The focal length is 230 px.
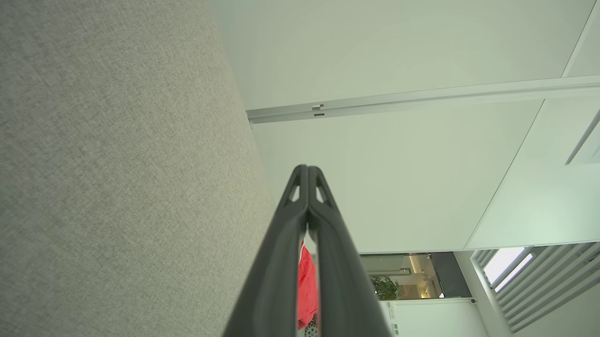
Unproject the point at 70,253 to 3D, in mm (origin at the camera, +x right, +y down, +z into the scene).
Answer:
(-127, 52, 120)

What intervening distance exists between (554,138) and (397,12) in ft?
2.32

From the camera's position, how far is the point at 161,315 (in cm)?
17.8

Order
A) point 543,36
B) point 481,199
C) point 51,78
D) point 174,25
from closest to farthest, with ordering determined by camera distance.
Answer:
point 51,78 → point 174,25 → point 543,36 → point 481,199

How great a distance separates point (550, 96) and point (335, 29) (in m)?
0.67

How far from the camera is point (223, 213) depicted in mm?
276

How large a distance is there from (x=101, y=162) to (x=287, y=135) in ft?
2.27

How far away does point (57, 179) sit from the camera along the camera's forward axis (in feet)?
0.38

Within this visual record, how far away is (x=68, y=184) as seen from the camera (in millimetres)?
120

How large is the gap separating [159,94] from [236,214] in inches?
7.19

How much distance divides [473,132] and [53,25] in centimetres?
94.3

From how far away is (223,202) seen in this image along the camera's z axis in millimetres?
277

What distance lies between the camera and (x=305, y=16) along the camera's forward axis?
1.889ft

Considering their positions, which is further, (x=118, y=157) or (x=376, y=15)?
(x=376, y=15)

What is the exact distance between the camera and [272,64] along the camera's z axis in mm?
656

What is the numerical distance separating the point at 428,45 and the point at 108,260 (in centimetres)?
73.7

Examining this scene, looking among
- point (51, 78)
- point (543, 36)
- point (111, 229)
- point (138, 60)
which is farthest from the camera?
point (543, 36)

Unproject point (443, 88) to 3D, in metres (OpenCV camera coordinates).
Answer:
(0.419, -0.207, 0.654)

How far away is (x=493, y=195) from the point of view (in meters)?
0.91

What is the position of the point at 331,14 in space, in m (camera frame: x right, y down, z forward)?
(0.081, -0.366, 0.570)

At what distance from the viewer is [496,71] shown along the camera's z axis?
60.4 centimetres

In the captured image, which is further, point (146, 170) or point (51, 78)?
point (146, 170)

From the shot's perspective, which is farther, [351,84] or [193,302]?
[351,84]
